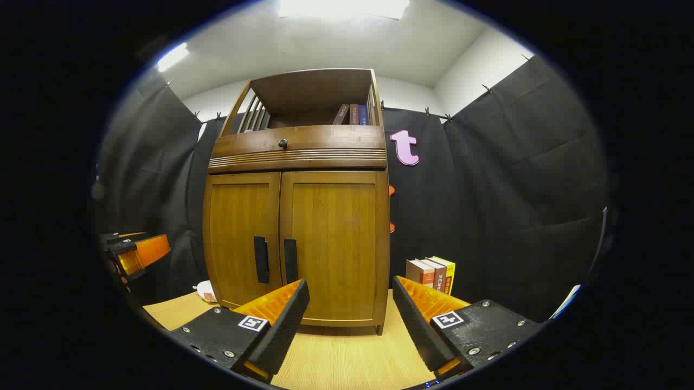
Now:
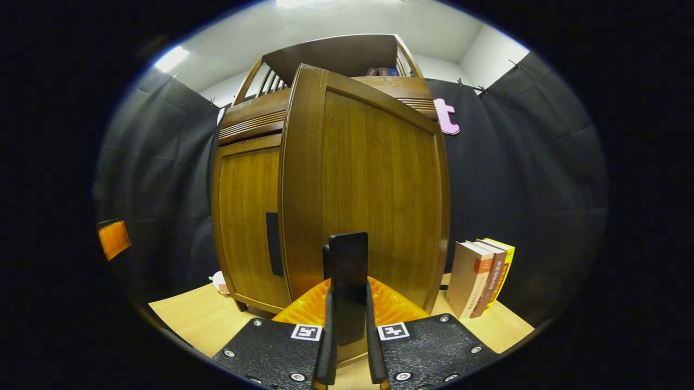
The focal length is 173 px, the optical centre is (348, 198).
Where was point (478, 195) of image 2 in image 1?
[432, 218]
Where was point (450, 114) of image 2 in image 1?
[411, 145]
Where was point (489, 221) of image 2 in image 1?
[443, 241]
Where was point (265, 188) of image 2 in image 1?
[252, 216]
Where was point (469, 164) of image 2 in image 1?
[425, 191]
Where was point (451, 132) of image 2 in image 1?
[410, 164]
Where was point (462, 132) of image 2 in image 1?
[420, 163]
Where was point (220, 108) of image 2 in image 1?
[202, 123]
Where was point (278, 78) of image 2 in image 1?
[261, 104]
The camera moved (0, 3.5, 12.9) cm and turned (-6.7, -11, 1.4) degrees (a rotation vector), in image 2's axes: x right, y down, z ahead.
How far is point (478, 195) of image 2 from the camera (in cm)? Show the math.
Same point in image 1: (432, 218)
Lens distortion: too large to triangulate
Estimated depth ≈ 75.3 cm
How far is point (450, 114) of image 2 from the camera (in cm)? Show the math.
Same point in image 1: (411, 145)
Lens distortion: too large to triangulate
Estimated depth ≈ 80.9 cm
